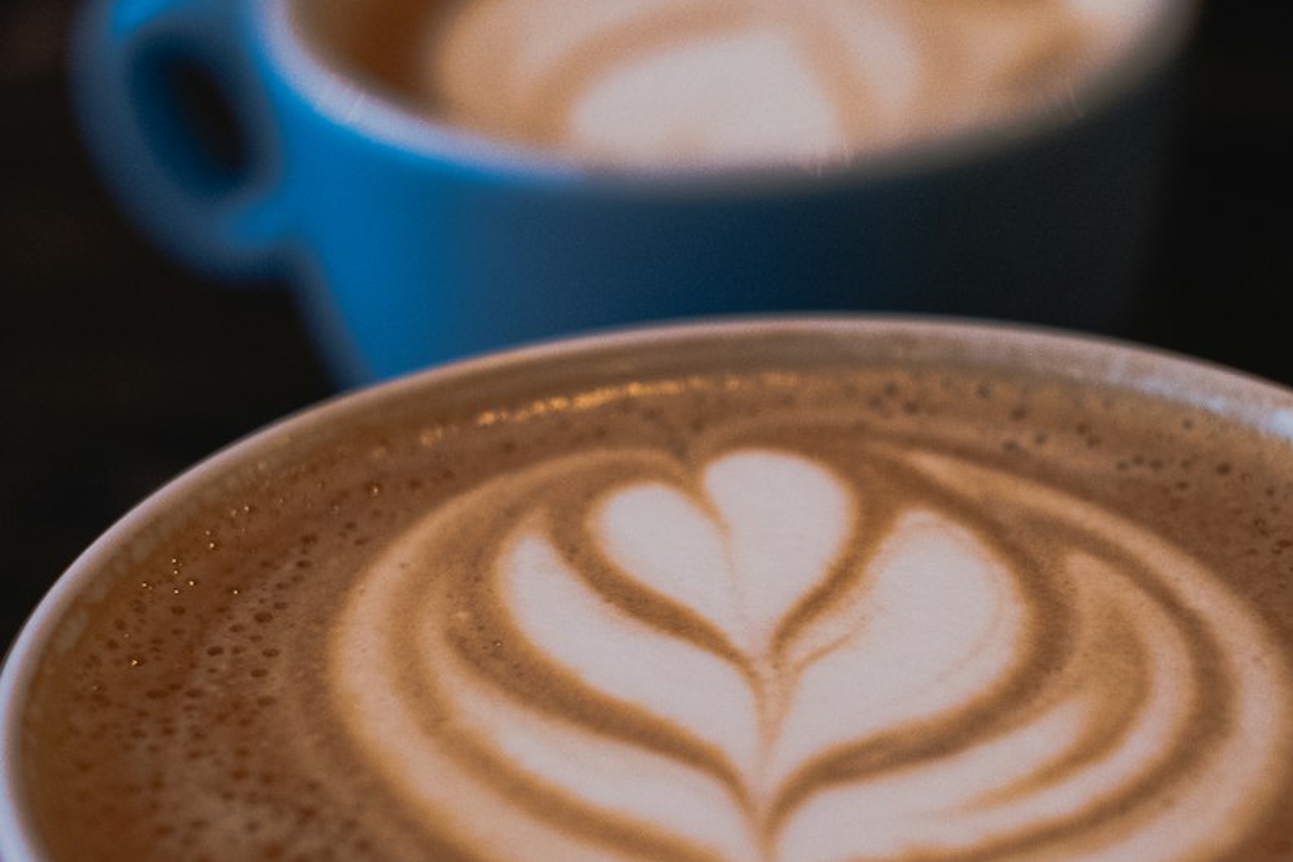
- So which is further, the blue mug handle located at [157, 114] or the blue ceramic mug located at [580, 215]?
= blue mug handle
